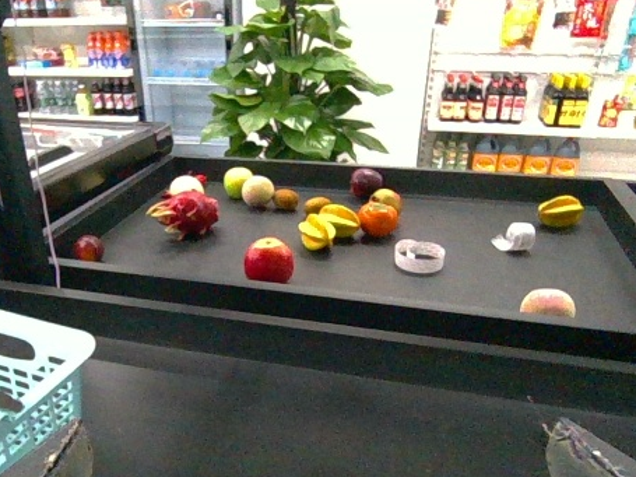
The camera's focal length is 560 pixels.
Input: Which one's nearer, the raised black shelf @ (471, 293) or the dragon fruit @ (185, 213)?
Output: The raised black shelf is nearer.
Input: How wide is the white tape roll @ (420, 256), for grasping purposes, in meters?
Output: Probably around 0.094 meters.
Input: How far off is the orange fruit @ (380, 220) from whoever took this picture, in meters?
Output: 1.201 meters.
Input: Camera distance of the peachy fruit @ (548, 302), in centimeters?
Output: Roughly 88.4 centimeters.
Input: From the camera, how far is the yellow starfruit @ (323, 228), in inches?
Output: I'd estimate 46.0 inches.
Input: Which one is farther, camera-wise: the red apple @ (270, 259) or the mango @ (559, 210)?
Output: the mango
